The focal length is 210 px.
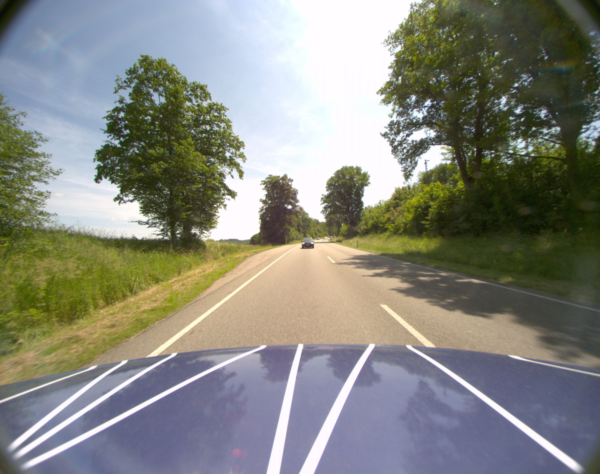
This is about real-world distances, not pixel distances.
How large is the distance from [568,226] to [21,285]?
22033 mm

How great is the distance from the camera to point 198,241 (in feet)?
56.7

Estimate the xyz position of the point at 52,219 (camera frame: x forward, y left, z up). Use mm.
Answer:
(8509, 10045, 809)

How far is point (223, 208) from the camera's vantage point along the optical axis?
66.7ft

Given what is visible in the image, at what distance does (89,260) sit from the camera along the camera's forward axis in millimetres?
7526

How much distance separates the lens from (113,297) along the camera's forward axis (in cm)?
683

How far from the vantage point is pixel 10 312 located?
4297 millimetres

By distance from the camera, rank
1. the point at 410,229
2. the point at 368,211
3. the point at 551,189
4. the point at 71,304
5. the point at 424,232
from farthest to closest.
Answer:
the point at 368,211, the point at 410,229, the point at 424,232, the point at 551,189, the point at 71,304

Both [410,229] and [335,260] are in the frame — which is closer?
[335,260]

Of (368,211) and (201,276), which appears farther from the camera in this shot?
(368,211)

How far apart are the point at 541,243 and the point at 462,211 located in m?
7.49

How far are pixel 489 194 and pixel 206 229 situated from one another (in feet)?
79.8

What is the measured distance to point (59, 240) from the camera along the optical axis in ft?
28.9

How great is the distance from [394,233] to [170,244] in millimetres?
26803

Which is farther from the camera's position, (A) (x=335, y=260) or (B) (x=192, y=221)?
(B) (x=192, y=221)

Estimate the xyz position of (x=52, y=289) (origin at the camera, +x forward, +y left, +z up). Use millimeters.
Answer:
(5247, 6193, -1245)

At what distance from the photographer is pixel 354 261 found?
13629mm

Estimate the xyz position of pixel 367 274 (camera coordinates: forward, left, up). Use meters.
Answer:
(9.05, -2.83, -1.50)

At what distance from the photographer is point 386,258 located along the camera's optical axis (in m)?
14.7

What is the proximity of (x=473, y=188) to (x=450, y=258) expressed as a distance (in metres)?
12.7

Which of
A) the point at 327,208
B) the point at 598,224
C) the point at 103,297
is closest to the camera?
the point at 103,297

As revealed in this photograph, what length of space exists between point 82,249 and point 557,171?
24578 millimetres

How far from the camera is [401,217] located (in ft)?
96.8
